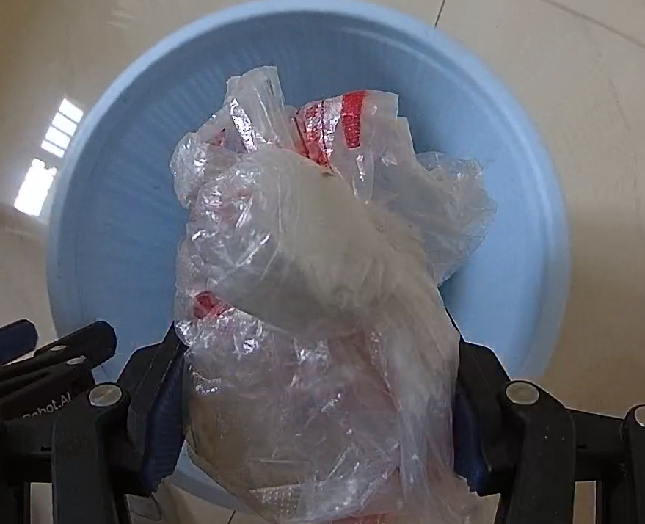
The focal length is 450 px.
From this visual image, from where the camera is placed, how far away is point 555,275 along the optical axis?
166mm

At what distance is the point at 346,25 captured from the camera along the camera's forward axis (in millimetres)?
191

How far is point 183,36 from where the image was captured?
0.641ft

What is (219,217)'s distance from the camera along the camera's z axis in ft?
0.296

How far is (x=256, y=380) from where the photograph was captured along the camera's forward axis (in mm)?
95

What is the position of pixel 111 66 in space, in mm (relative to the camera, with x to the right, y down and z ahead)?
(-258, -230, 469)

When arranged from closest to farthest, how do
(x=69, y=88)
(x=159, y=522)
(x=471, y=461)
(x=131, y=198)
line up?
(x=471, y=461) → (x=131, y=198) → (x=159, y=522) → (x=69, y=88)

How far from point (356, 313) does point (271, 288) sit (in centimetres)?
1.7

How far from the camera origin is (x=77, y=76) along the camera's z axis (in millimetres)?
472

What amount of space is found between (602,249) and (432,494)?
411 mm

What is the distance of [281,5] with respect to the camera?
18.8cm

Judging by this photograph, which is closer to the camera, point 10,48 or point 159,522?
point 159,522

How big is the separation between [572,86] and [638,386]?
0.334 m

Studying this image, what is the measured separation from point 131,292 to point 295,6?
0.183 m

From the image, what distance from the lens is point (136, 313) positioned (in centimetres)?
25.2

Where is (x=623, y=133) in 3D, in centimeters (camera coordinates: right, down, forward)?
(33.6, -12.7, 40.6)

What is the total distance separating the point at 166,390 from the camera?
0.086 meters

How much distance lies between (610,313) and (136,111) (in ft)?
1.491

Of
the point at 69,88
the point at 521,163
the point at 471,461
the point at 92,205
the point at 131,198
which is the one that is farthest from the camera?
the point at 69,88

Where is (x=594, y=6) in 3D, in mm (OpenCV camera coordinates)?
(342, -297, 416)

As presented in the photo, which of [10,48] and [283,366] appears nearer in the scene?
[283,366]

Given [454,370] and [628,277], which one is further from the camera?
[628,277]

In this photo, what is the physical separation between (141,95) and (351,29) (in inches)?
4.43
